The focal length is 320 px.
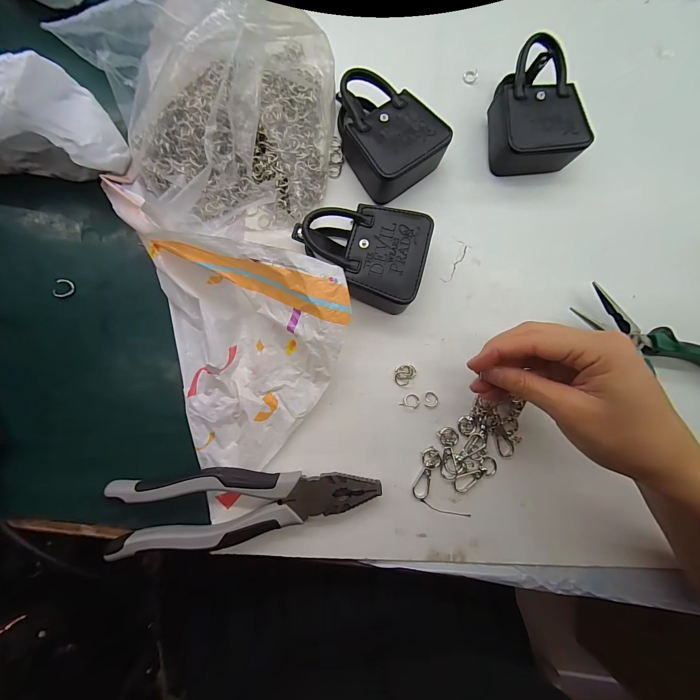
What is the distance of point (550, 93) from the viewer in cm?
27.6

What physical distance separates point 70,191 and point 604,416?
43.2cm

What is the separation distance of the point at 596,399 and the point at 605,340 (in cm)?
3.6

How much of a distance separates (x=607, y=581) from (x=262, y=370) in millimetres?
325

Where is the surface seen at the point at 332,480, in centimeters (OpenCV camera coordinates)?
(-1.3, 9.9, 24.5)

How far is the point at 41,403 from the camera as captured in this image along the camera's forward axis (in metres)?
0.26

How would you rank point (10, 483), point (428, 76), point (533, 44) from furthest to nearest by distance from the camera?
1. point (428, 76)
2. point (533, 44)
3. point (10, 483)

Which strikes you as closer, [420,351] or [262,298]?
[262,298]

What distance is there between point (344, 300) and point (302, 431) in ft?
0.36

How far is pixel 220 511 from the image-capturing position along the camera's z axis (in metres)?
0.25

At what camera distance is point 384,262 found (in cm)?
24.8

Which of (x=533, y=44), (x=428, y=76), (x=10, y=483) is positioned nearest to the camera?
(x=10, y=483)

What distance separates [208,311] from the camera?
25.1 centimetres

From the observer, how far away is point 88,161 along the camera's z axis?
24.3cm

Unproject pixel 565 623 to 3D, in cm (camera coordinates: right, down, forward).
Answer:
(68.6, 87.3, 102.6)

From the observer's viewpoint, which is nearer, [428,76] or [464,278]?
[464,278]

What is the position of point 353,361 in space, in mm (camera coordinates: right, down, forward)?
(3, 9, 270)

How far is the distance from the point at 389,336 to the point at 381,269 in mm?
59

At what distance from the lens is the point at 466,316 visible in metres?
0.28

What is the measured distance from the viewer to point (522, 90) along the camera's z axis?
27.2cm

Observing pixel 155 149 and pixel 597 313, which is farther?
pixel 597 313

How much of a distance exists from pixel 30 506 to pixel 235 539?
0.526 feet

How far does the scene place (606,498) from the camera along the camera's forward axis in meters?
0.27
